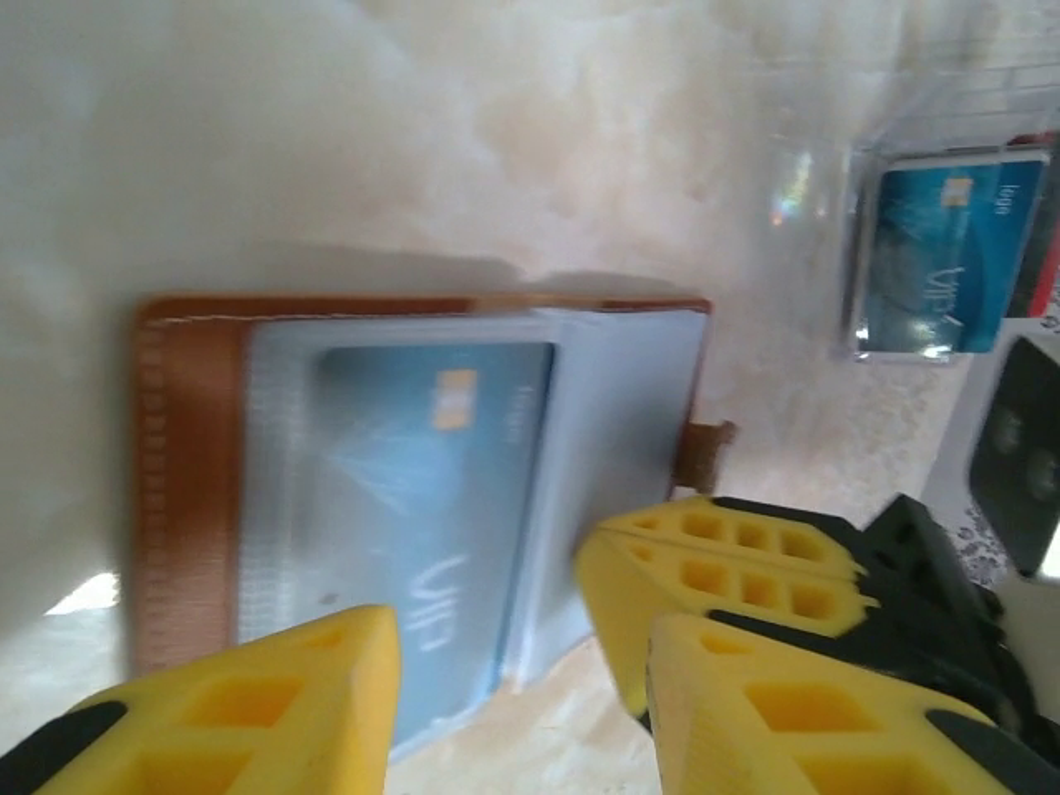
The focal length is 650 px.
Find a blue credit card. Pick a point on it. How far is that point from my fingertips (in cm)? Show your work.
Where the fingertips would meet: at (524, 640), depth ≈ 9.4 cm
Blue credit card: at (954, 216), depth ≈ 25.5 cm
Ahead = object depth - fingertip depth = 25.5 - 9.4 = 16.1 cm
Right of the fingertips ≈ 17.2 cm
Down from the fingertips ≈ -10.8 cm
Distance = sqrt(ahead^2 + right^2 + down^2) = sqrt(16.1^2 + 17.2^2 + (-10.8)^2) = 25.9 cm
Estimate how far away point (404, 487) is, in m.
0.116
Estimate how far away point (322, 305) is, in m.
0.106
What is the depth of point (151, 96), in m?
0.080
